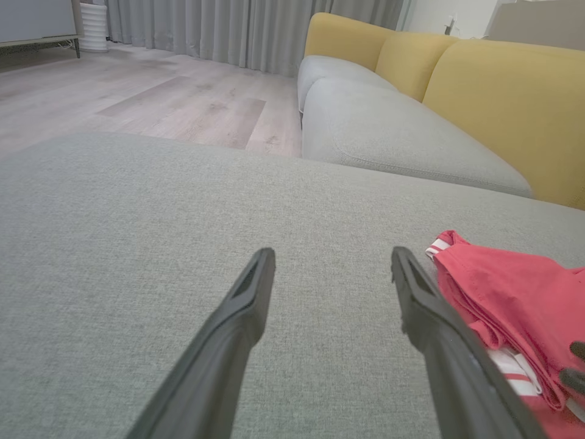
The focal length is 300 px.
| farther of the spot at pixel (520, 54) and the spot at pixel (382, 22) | The spot at pixel (382, 22) |
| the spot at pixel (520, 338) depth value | 17.9 centimetres |
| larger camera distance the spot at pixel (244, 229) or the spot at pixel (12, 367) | The spot at pixel (244, 229) |
